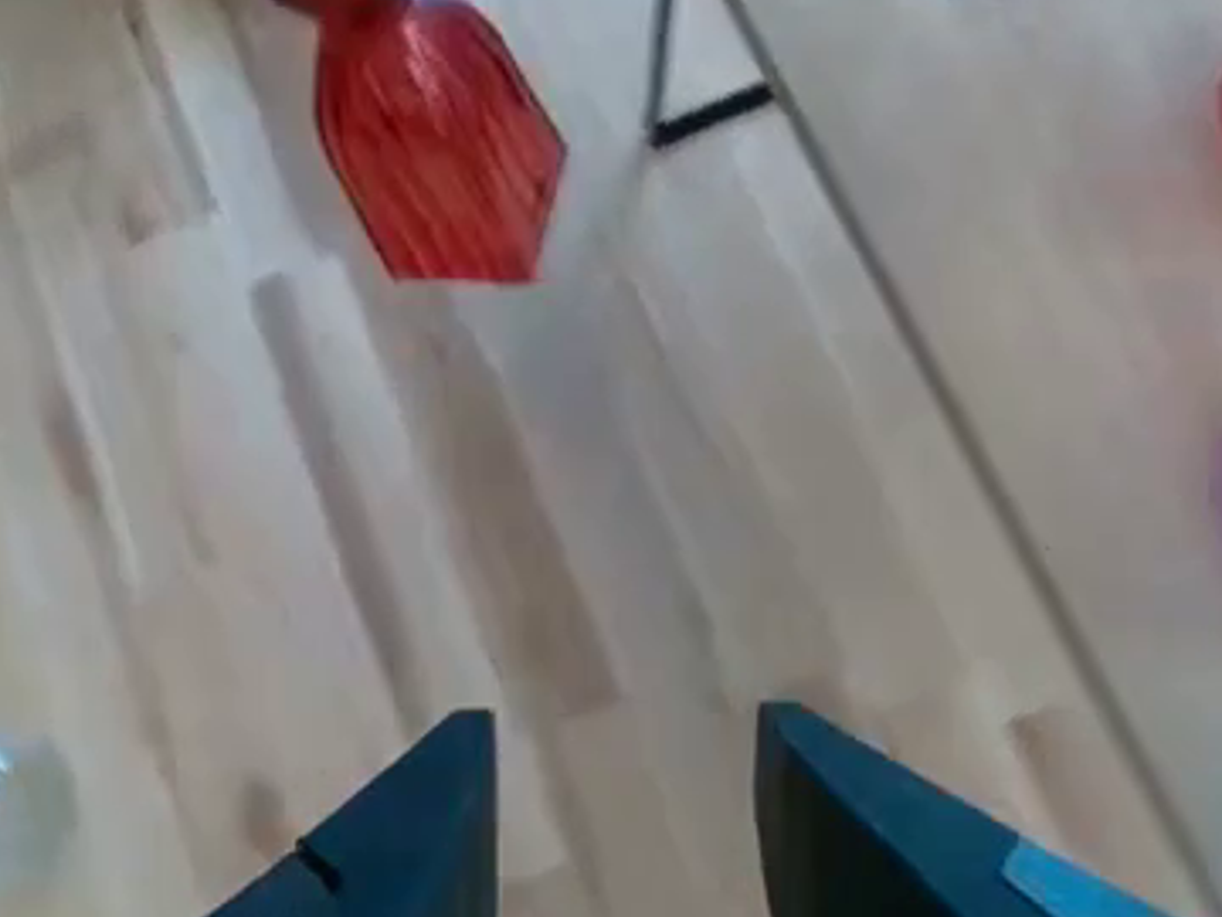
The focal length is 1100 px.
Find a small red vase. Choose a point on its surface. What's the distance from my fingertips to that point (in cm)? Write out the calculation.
Where the fingertips would meet: at (630, 750), depth ≈ 10.9 cm
Small red vase: at (439, 127), depth ≈ 29.3 cm
Forward = object depth − fingertip depth = 29.3 − 10.9 = 18.4 cm
Right of the fingertips ≈ -3.3 cm
Down from the fingertips ≈ -13.5 cm
Distance = √(forward² + right² + down²) = √(18.4² + (-3.3)² + (-13.5)²) = 23.1 cm
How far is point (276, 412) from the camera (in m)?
0.475
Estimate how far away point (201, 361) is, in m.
0.482
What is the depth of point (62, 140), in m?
0.508
